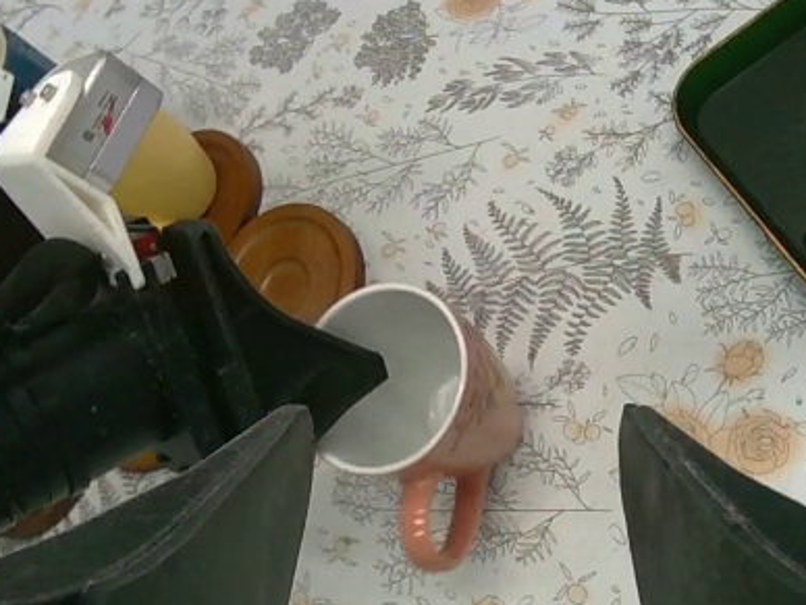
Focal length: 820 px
<question>Where does the brown coaster located at (x=237, y=196) sit, left or right, with respect to the gripper? Answer in JSON.</question>
<answer>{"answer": "left"}</answer>
<question>What is the forward (approach-axis) distance from the jaw tips to the brown coaster located at (x=237, y=196) (millimeters)? Answer in JSON.</question>
<answer>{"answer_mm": 320}</answer>
